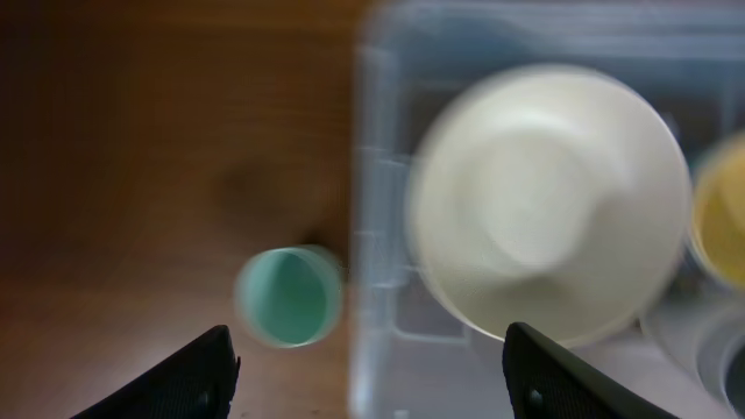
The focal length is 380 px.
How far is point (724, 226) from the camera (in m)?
0.307
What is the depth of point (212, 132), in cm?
37.2
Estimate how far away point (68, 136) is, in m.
0.387
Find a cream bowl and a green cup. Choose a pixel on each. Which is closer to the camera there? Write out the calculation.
Cream bowl: at (547, 215), depth: about 32.1 cm
Green cup: at (289, 298), depth: about 35.6 cm
Compare the depths: 32.1 < 35.6
Closer: cream bowl
